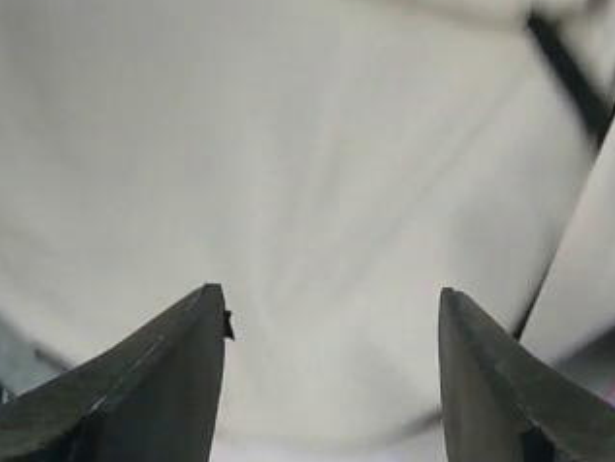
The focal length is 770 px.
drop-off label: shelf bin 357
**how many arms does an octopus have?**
an octopus has eight arms.

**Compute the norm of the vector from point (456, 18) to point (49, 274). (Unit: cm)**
17.9 cm

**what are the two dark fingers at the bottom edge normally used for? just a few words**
grabbing and holding things

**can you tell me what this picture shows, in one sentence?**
it's a blurry close-up of a creased off-white surface that looks like cloth, with a dark strip at the upper right and two dark gripper fingers at the bottom.

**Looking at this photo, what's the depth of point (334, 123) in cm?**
26.5 cm

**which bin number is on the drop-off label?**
the label says bin 357.

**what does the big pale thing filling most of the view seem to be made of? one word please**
fabric

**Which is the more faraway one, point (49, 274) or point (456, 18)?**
point (49, 274)

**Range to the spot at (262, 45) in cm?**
27.6 cm

